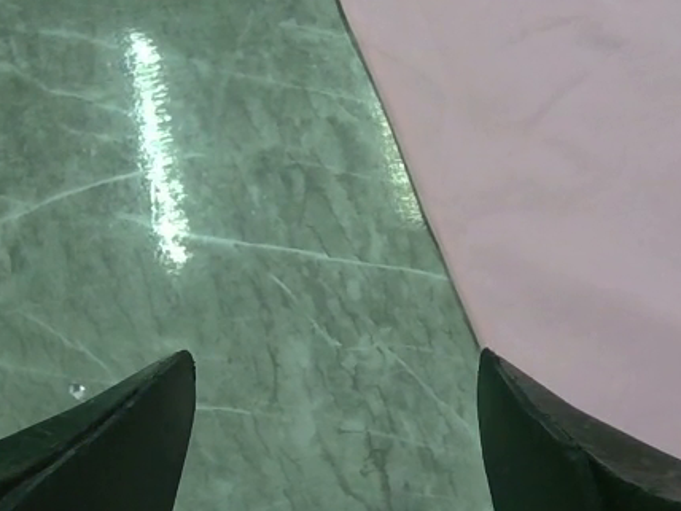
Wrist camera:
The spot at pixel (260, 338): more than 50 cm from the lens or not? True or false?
False
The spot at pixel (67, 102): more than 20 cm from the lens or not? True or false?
True
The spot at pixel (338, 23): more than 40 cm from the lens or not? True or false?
False
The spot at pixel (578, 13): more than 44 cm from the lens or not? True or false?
False
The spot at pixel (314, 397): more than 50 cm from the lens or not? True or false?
False
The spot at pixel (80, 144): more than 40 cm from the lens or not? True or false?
False
